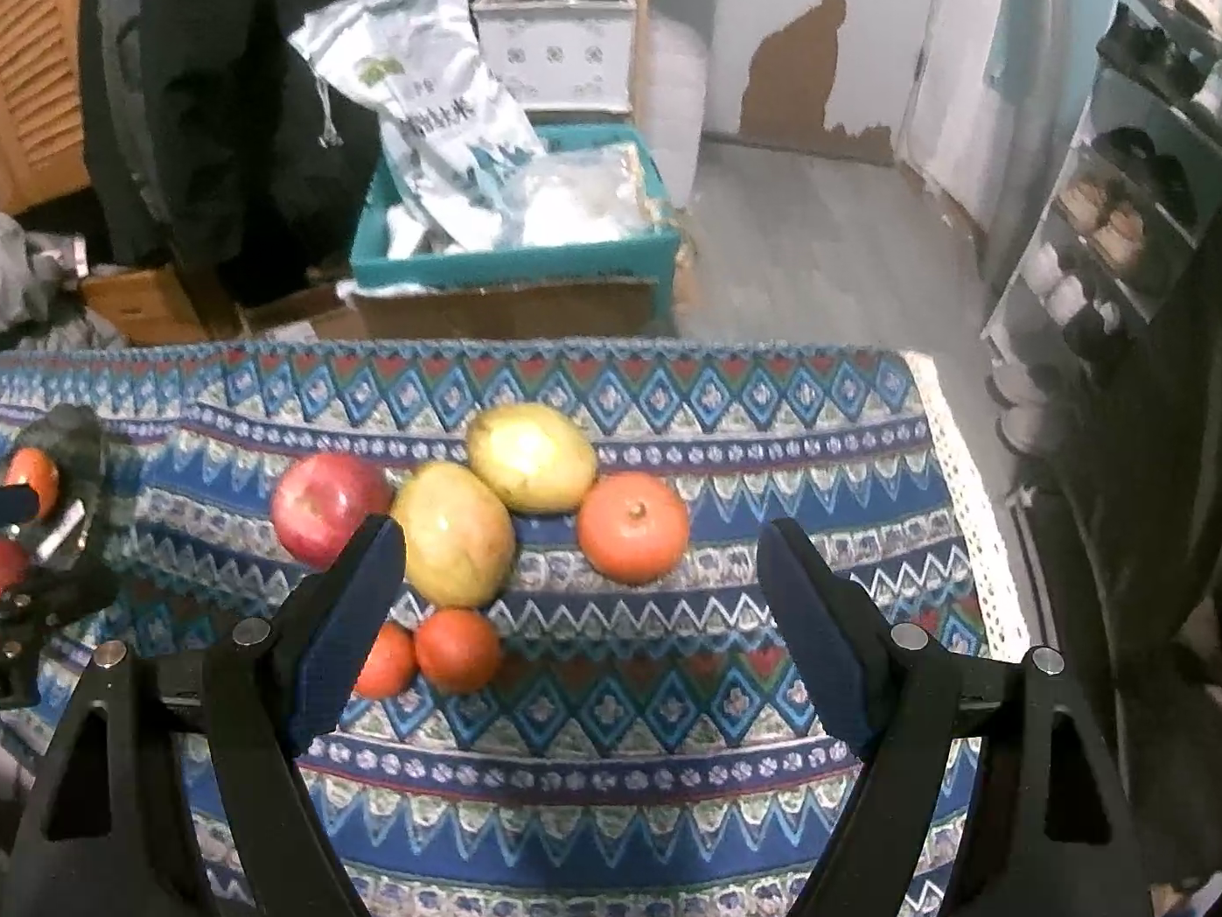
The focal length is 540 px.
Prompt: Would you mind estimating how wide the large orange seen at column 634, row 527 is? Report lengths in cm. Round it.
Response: 6 centimetres

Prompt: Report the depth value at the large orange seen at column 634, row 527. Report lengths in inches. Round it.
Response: It's 11 inches away.

